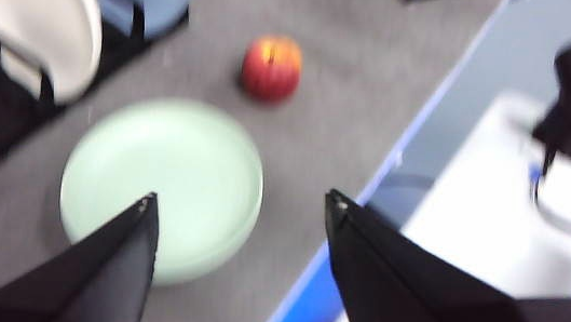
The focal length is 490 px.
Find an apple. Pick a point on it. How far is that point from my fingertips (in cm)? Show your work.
Where the fingertips would meet: pixel (247, 226), depth ≈ 12.3 cm
Apple: pixel (270, 68), depth ≈ 55.3 cm
Forward = object depth - fingertip depth = 55.3 - 12.3 = 43.0 cm
Right of the fingertips ≈ 3.0 cm
Down from the fingertips ≈ -7.5 cm
Distance = √(forward² + right² + down²) = √(43.0² + 3.0² + (-7.5)²) = 43.8 cm
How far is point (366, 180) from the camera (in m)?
0.533
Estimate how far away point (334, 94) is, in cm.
60.6
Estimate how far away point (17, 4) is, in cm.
56.3
